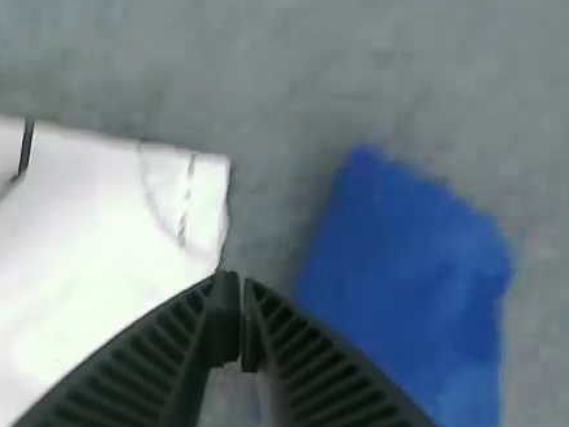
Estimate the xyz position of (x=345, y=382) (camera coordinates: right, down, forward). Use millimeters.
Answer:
(10, 28, 98)

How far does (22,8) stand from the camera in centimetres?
35.1

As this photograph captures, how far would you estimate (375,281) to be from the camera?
14.51 inches

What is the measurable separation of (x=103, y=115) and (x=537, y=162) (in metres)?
0.32

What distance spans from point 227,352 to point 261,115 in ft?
0.91

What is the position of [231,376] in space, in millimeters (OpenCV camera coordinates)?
(-31, 96, 347)

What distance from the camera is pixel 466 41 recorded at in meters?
0.46

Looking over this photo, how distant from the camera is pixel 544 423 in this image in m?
0.41

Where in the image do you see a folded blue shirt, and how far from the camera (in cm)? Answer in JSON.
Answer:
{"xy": [412, 275], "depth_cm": 37.8}

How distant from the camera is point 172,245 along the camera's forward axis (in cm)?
35.1

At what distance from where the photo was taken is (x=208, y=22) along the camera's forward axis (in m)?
0.39

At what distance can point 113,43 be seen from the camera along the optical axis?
36.5cm

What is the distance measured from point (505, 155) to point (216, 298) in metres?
0.37

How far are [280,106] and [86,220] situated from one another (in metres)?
0.15

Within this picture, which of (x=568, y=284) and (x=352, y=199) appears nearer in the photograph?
(x=352, y=199)

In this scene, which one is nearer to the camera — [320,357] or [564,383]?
[320,357]

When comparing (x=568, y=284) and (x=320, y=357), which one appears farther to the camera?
(x=568, y=284)

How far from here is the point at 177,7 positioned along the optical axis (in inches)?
15.09
